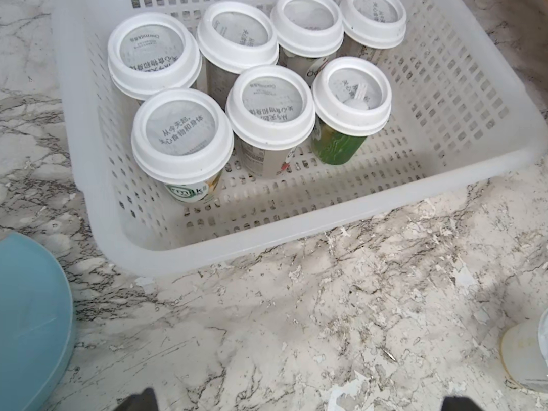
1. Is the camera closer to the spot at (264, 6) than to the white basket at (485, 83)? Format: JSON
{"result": false}
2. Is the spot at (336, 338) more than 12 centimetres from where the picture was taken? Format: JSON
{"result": true}
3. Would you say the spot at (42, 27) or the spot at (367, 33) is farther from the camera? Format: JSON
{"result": "spot at (42, 27)"}
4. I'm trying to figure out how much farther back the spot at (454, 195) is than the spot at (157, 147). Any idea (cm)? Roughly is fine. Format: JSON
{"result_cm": 12}
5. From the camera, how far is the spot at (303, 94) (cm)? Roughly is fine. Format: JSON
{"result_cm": 27}
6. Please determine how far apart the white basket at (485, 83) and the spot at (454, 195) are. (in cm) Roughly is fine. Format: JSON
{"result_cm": 12}
